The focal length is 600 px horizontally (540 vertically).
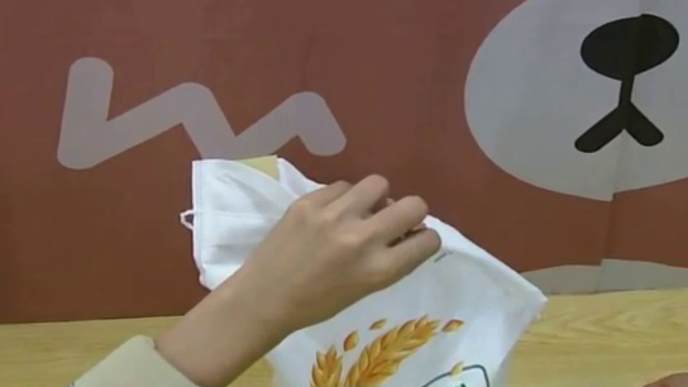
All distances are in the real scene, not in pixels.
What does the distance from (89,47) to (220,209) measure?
0.819 feet

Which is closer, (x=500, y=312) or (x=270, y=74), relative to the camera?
(x=500, y=312)

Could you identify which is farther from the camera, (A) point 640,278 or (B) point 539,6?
(A) point 640,278

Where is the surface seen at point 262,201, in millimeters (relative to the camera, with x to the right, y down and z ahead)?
(-59, 5, 440)

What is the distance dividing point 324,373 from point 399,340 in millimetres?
60

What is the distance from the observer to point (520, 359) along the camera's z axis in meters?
0.645

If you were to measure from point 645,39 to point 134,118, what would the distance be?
0.516 metres

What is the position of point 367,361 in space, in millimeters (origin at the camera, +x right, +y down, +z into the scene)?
(17, 126, 429)

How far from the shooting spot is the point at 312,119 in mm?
603

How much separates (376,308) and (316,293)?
10.6cm

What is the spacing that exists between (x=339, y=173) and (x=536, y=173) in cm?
21.2

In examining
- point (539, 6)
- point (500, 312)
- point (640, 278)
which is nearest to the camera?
point (500, 312)

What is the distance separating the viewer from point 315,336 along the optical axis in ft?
1.433

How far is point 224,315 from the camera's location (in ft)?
1.094

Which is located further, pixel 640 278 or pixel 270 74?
pixel 640 278

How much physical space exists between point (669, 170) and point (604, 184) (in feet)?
0.238

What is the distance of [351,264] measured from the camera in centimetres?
32.0

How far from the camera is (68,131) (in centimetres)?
60.9

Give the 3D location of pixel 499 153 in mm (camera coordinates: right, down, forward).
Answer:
(166, -47, 627)

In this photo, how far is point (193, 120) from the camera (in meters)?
0.603

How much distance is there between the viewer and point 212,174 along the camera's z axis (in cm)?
45.3

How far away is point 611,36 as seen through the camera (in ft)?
1.835

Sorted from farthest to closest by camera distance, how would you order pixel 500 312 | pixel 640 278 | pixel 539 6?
pixel 640 278
pixel 539 6
pixel 500 312
